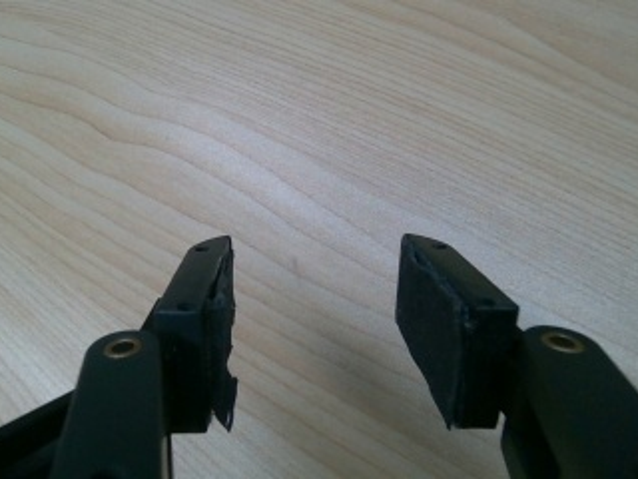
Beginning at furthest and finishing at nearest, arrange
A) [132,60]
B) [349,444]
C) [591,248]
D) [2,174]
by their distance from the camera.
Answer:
[132,60]
[2,174]
[591,248]
[349,444]

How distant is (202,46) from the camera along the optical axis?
0.189 meters

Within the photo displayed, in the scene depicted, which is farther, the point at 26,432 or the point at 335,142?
the point at 335,142

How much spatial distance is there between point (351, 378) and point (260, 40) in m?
0.145

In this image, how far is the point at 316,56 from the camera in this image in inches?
7.20

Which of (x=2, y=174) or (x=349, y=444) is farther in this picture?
(x=2, y=174)

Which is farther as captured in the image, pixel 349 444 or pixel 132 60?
pixel 132 60

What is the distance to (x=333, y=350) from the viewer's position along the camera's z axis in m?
0.136

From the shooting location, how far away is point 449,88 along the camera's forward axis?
0.568 ft

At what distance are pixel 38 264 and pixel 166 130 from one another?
0.071m

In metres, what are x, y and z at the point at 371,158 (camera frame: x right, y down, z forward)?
(0.019, -0.030, 0.162)

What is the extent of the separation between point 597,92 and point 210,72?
0.151m

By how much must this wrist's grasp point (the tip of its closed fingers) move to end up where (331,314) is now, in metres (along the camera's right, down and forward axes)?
(0.005, 0.018, 0.027)

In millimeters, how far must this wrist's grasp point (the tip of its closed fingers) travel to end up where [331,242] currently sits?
38

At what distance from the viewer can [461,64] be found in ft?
0.582

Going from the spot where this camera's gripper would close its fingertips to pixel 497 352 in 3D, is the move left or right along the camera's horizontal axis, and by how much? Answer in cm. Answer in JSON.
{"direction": "right", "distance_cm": 3.0}

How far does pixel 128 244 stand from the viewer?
0.501 feet

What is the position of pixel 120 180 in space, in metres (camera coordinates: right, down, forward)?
(-0.078, -0.023, 0.163)

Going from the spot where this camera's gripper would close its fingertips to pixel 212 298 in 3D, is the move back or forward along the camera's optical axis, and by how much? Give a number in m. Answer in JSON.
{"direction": "back", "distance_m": 0.036}

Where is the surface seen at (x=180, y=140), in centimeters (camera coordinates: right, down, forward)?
(-5.6, -4.0, 16.9)

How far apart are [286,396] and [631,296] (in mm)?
109

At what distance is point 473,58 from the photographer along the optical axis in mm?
178

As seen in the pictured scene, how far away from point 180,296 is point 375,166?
105mm

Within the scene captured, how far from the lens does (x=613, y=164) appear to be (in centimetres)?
15.8

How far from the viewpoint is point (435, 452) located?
124mm

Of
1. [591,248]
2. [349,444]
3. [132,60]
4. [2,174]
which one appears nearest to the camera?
[349,444]

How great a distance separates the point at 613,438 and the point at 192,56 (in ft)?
0.628
